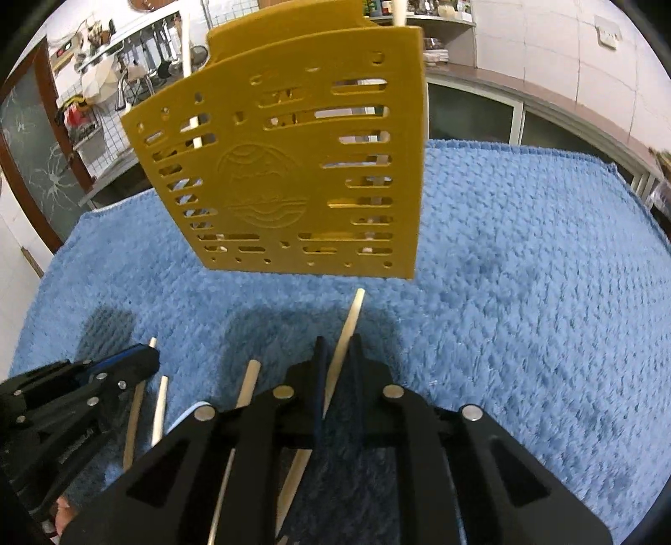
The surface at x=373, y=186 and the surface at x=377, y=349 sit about 0.076 m from each other.
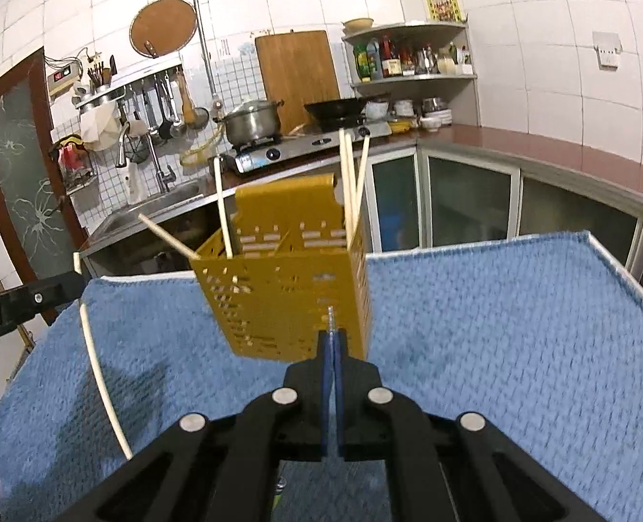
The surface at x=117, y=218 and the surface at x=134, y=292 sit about 0.873 m from each other.
